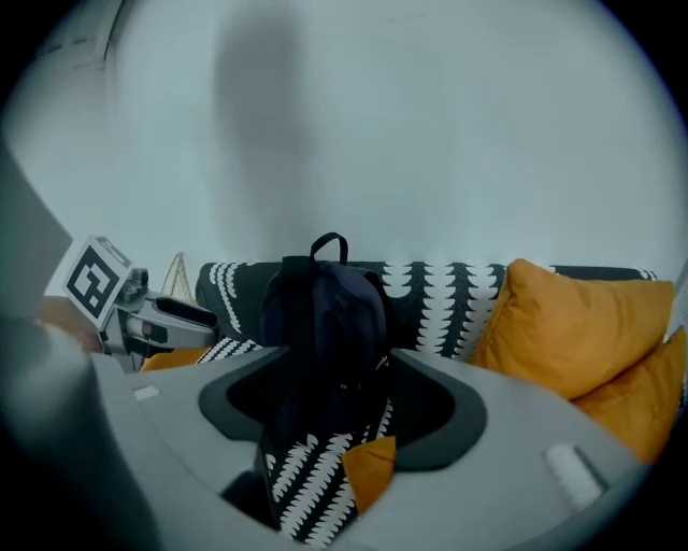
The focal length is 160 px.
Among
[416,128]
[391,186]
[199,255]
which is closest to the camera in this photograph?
[416,128]

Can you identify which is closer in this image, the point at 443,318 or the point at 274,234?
the point at 443,318

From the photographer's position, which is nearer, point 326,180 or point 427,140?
point 427,140

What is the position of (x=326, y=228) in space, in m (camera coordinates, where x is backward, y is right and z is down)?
(-0.284, -0.032, -0.079)

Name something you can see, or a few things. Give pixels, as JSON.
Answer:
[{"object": "backpack", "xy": [324, 313]}]

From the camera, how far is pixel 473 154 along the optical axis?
14.2 centimetres

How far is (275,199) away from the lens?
0.271m

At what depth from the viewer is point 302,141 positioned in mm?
197

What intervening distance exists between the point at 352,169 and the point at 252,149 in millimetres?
182

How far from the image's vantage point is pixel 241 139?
20.8 centimetres

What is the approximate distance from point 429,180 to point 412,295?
0.179 m

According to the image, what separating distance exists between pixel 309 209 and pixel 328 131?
0.414 ft

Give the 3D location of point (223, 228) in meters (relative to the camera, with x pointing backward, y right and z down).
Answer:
(-0.351, -0.307, -0.111)

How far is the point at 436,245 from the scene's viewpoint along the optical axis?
23.4 centimetres

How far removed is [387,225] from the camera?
245 millimetres

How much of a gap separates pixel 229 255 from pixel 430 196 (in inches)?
19.11

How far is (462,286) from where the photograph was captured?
22.5 centimetres

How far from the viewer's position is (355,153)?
0.192 m
